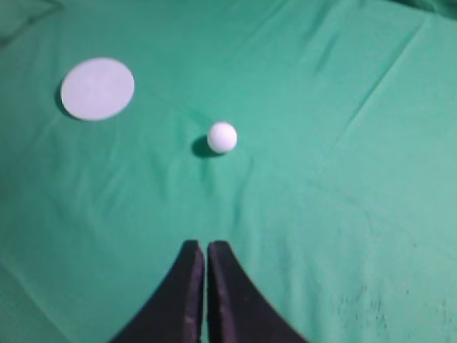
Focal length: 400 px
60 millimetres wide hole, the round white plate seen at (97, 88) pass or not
nope

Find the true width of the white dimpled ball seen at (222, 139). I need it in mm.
Roughly 39 millimetres.

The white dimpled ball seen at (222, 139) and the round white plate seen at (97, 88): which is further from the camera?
That's the round white plate.

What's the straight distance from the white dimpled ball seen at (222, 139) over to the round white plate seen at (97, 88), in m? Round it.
Somewhere around 0.26 metres.

